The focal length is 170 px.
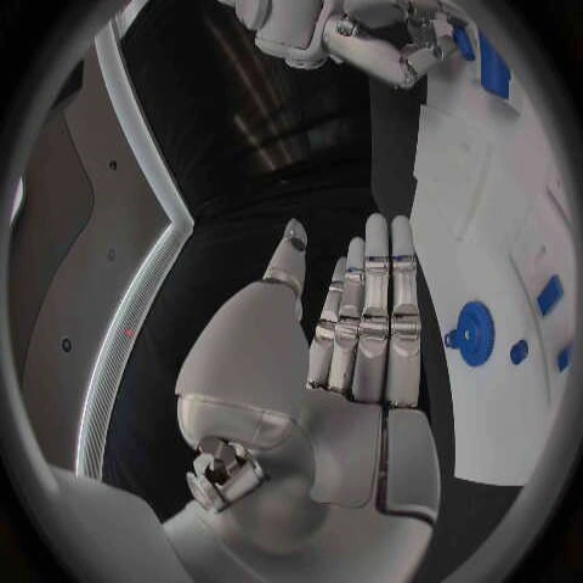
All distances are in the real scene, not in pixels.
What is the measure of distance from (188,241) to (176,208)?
0.282 metres

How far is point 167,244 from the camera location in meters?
1.178

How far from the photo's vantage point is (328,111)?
739 mm

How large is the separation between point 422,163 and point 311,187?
3.571 feet

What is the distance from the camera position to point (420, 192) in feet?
0.772

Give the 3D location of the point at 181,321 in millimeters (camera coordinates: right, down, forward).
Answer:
(-734, 148, 917)

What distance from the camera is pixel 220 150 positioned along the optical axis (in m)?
0.947

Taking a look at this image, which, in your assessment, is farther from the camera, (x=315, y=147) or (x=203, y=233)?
(x=203, y=233)

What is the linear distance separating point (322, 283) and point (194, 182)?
4.111 ft

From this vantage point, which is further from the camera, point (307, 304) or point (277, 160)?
point (277, 160)

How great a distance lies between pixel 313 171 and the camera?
1.078 metres

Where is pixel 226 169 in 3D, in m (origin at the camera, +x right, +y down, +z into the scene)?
(-0.525, -0.761, 1.072)

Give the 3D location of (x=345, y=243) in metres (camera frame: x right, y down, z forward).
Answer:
(0.288, -0.224, 0.893)

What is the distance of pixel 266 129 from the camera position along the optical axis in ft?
2.807

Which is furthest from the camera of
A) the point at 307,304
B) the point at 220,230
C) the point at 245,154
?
the point at 220,230

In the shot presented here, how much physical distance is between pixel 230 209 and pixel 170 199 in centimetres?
55.0

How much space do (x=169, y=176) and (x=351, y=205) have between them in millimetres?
1465

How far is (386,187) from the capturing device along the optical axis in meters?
0.413

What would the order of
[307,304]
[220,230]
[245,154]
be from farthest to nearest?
[220,230], [245,154], [307,304]

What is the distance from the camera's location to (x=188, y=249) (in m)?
1.291

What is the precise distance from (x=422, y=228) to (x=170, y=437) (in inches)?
45.90

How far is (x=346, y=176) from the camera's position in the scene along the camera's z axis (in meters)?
1.070
